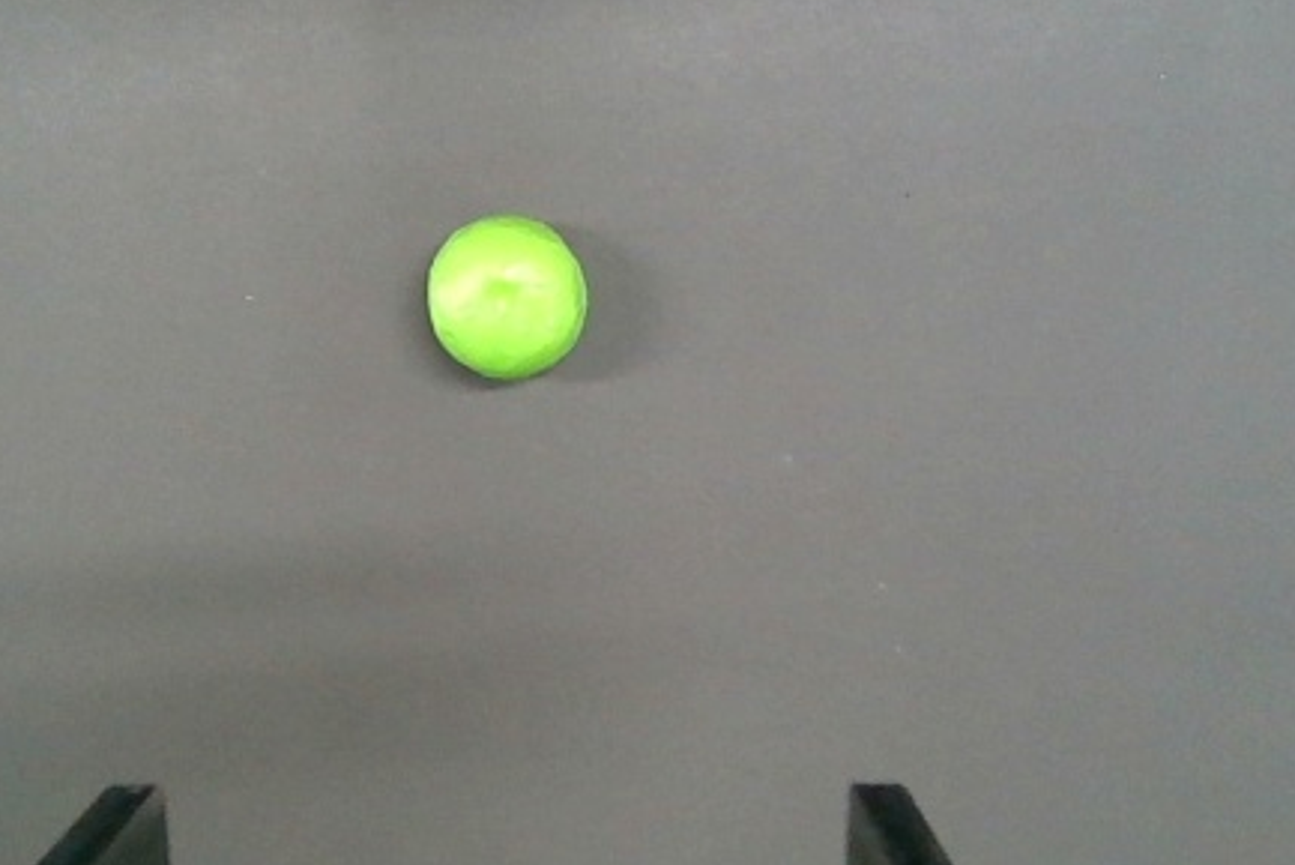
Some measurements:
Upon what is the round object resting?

The round object is resting on a plain grey surface.

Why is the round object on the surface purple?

It is bright green, not purple.

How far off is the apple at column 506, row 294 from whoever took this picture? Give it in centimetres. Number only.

52.8

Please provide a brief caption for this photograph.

A lone green object before an open gripper

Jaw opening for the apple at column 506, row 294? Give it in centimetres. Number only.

7.6

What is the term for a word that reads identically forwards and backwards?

A palindrome

